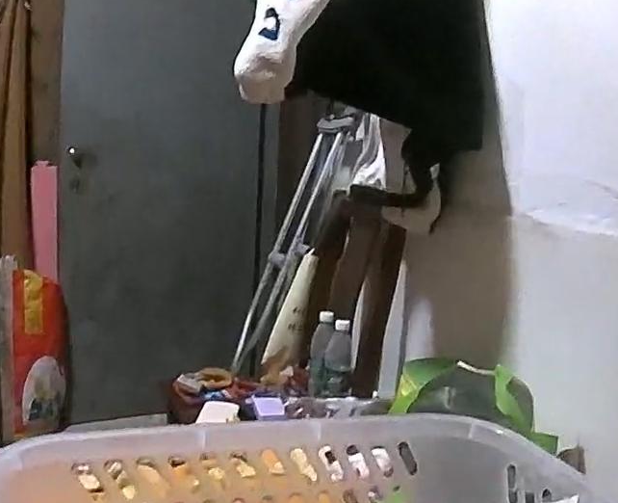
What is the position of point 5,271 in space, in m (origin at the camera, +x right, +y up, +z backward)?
(-1.054, -0.032, -2.369)

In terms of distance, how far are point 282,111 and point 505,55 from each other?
158.0 centimetres

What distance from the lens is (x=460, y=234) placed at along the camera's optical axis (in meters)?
1.466

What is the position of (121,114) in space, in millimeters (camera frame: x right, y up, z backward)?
(-671, 531, -2581)

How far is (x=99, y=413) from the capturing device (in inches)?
103.82

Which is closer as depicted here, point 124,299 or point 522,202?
point 522,202

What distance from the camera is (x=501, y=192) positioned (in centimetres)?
133.9

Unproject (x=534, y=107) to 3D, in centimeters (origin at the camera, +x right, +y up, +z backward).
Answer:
(40.4, 27.7, -124.6)

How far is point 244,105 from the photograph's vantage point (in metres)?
2.763

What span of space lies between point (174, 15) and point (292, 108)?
571 mm

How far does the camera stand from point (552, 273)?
119.5cm

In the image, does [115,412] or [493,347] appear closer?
[493,347]

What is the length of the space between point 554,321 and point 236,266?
1.771 meters

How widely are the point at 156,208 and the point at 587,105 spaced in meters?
1.864

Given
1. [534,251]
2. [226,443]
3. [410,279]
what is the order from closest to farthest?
[226,443] → [534,251] → [410,279]

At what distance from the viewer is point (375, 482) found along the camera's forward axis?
39.4 centimetres

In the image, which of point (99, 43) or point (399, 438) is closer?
point (399, 438)

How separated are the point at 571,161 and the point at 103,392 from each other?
204.9 centimetres

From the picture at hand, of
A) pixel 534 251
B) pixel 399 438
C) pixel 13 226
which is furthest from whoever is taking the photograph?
pixel 13 226

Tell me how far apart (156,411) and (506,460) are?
2477 millimetres

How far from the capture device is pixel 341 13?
1.223 meters

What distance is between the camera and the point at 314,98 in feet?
8.225

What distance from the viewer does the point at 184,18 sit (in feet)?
8.591
